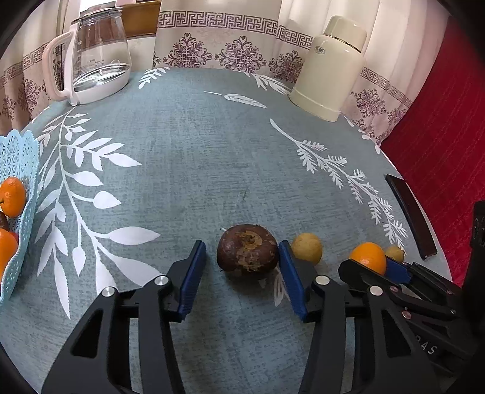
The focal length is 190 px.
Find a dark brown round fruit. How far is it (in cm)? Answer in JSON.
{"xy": [247, 248], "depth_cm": 10.8}
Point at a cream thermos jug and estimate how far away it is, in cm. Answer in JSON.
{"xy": [330, 66], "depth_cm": 26.4}
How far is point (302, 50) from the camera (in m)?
0.43
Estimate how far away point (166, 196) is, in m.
0.15
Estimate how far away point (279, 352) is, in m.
0.09
